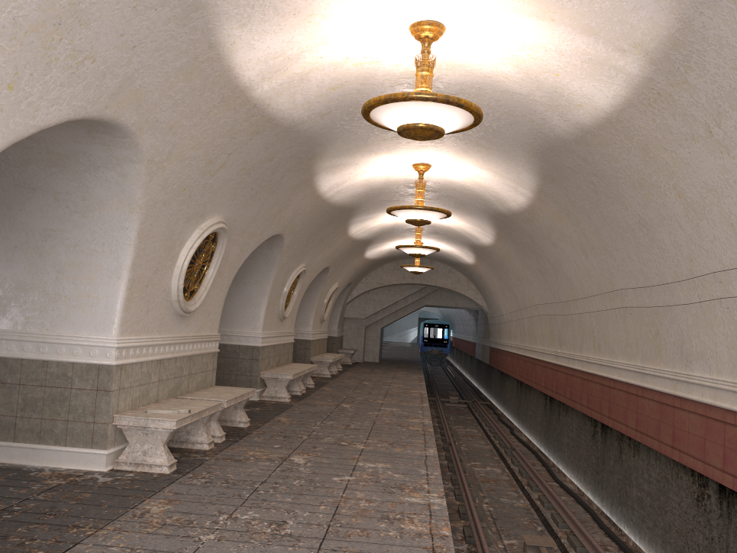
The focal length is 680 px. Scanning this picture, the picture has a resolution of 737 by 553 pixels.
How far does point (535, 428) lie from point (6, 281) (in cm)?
1225

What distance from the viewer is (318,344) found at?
19.7 m

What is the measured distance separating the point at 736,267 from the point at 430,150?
4.85 m

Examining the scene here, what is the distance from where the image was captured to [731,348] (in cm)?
596

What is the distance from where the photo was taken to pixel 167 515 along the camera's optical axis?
16.5 ft

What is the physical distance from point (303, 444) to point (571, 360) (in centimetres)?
581

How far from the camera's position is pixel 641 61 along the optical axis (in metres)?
4.96

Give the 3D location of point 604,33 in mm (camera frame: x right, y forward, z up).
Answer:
(1722, 4937, 1769)

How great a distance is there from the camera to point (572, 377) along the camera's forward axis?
1194 centimetres

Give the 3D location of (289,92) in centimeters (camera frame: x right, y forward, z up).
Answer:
(-76, 647, 175)

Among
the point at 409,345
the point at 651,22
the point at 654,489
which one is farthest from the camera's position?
the point at 409,345

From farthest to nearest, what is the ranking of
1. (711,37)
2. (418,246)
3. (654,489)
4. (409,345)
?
(409,345) > (418,246) > (654,489) > (711,37)

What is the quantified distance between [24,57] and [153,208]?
260 centimetres

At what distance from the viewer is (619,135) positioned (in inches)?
246

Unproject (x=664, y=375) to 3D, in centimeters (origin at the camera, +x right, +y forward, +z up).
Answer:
(328, 751, -110)

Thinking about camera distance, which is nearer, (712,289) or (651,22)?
(651,22)

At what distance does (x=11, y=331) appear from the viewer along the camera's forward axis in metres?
6.39

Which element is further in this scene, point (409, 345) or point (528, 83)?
point (409, 345)

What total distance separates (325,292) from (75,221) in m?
12.8

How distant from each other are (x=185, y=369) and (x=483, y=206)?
21.2 feet

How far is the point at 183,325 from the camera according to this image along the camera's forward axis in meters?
8.12

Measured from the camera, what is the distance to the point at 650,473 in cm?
811
